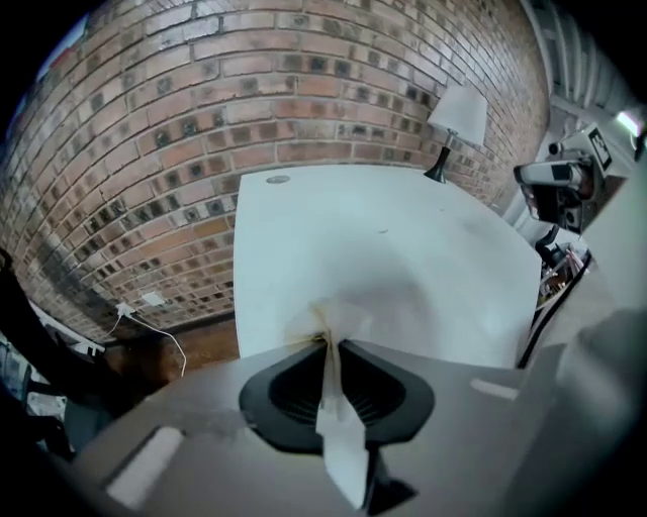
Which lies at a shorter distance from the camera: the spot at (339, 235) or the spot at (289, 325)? the spot at (289, 325)
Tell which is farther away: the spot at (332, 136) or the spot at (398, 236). the spot at (332, 136)
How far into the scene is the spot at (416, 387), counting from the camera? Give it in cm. 5 cm
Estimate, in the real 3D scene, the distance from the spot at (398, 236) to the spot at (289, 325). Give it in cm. 20 cm
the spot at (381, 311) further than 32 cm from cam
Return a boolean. false
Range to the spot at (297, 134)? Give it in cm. 34 cm
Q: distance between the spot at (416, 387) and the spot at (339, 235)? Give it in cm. 19 cm
